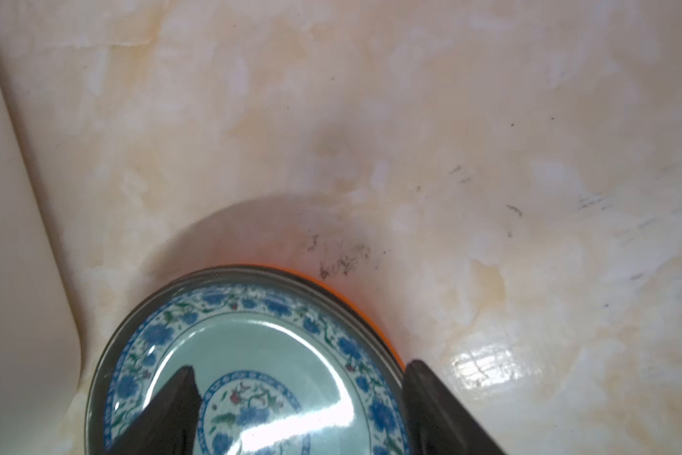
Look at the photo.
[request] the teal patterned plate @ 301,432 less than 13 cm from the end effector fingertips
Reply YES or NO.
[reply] YES
